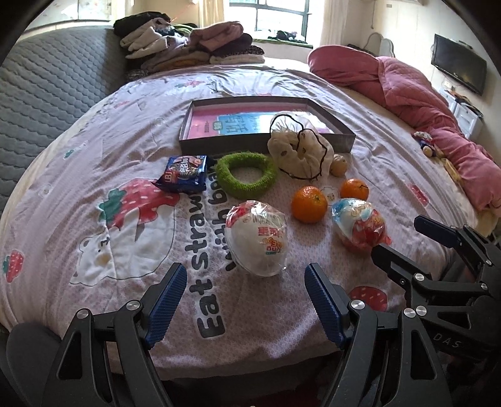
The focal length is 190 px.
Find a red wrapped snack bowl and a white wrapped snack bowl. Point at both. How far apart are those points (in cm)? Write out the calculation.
Red wrapped snack bowl: at (360, 224), depth ≈ 15.6 cm
White wrapped snack bowl: at (257, 238), depth ≈ 13.8 cm
Gap in the image plane ≈ 9.7 cm
Depth gap = 15.6 - 13.8 = 1.8 cm
Total distance = sqrt(gap in the image plane^2 + depth gap^2) = sqrt(9.7^2 + 1.8^2) = 9.9 cm
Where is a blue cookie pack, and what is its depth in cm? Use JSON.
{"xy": [185, 174], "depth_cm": 21.4}
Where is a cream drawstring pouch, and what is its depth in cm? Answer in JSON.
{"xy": [299, 150], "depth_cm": 25.6}
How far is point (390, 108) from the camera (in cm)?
58.0
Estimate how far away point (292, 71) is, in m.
0.732
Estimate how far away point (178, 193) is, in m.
0.223
